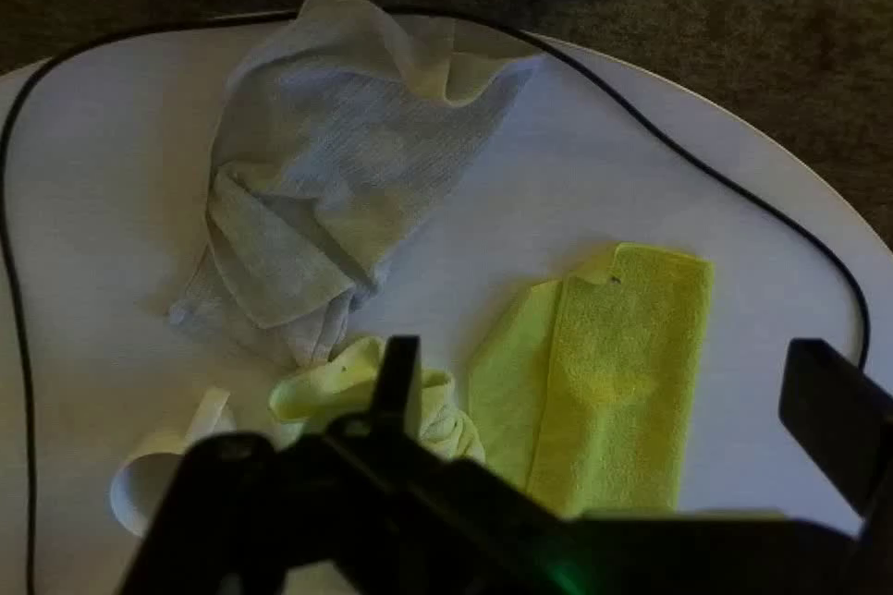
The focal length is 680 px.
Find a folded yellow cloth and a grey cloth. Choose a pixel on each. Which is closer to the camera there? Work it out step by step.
Folded yellow cloth: pixel (631, 410), depth ≈ 63.8 cm
Grey cloth: pixel (353, 143), depth ≈ 54.7 cm
Comparison: 54.7 < 63.8
Closer to the camera: grey cloth
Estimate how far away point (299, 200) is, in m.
0.556
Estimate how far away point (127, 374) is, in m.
0.591
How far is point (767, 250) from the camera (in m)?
0.608
